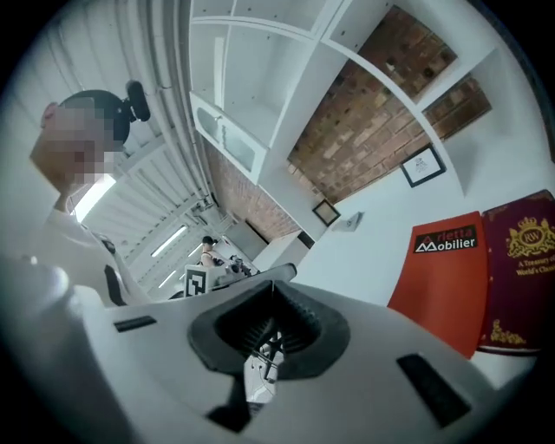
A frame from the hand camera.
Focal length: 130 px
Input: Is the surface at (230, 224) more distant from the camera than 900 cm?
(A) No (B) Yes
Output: A
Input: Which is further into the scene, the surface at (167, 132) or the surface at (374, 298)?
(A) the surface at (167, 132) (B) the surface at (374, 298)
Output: A
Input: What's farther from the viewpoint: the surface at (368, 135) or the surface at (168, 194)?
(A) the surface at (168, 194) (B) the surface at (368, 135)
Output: A
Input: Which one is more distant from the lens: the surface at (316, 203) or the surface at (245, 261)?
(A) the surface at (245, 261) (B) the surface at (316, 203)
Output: A
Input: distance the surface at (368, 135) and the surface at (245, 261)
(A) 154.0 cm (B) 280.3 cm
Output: B
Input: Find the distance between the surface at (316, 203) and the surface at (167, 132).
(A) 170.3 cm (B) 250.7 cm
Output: A
